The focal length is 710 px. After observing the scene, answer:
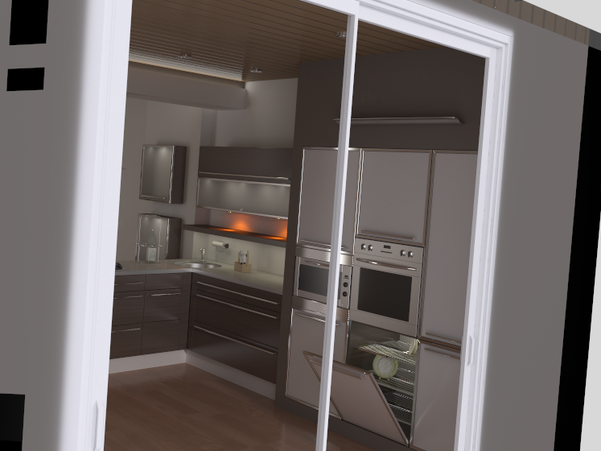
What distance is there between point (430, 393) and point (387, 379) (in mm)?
515

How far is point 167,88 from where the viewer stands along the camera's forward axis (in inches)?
247

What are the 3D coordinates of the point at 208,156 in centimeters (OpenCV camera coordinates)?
(-88, -66, 680)

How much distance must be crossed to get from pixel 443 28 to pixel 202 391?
3.75 meters

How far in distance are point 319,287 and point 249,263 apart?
1641 millimetres

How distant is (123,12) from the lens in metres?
2.16

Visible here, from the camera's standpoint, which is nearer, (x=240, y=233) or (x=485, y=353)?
(x=485, y=353)

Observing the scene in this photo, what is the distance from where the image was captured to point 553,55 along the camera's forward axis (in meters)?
3.97

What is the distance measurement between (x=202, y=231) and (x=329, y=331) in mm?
4069

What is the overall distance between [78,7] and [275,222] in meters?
4.61

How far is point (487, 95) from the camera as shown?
3.66m

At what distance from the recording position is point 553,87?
13.1 feet

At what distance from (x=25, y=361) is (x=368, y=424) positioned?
10.9 ft

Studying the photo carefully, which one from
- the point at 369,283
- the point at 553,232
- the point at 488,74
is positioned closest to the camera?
the point at 488,74

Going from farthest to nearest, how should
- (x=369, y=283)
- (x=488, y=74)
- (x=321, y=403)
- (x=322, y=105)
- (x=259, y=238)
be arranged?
1. (x=259, y=238)
2. (x=322, y=105)
3. (x=369, y=283)
4. (x=488, y=74)
5. (x=321, y=403)

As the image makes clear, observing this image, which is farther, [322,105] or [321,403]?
[322,105]

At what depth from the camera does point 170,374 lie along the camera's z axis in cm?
630

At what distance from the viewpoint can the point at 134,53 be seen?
5588mm

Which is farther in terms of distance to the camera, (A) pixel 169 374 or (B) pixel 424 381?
(A) pixel 169 374

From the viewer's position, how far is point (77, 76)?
6.70ft

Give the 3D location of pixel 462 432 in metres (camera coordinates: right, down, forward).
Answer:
(0.84, 1.07, 3.78)

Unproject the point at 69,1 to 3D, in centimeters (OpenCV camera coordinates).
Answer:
(-66, -64, 200)

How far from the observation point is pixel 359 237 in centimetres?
509
